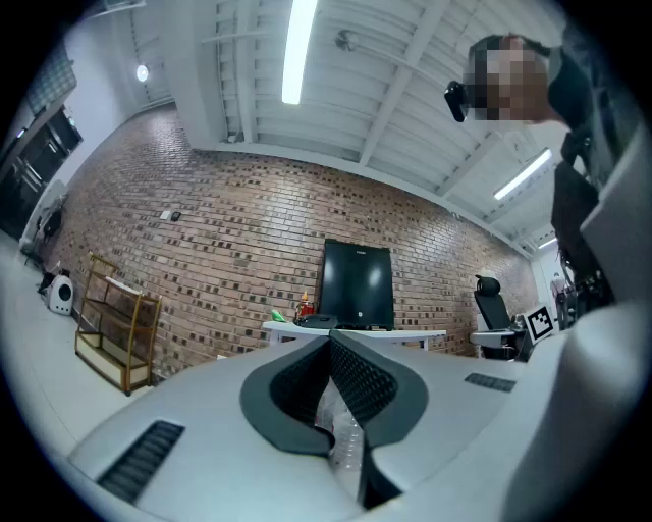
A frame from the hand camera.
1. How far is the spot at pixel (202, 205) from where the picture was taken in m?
approx. 1.14m
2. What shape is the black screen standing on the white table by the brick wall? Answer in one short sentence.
The screen is rectangular.
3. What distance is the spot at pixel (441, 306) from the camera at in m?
approx. 1.32m
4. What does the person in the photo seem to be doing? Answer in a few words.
Wearing a headset near the gripper
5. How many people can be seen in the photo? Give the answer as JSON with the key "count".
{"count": 1}
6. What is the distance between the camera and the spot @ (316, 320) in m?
approx. 0.57m
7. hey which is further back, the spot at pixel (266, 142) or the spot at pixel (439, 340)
the spot at pixel (266, 142)
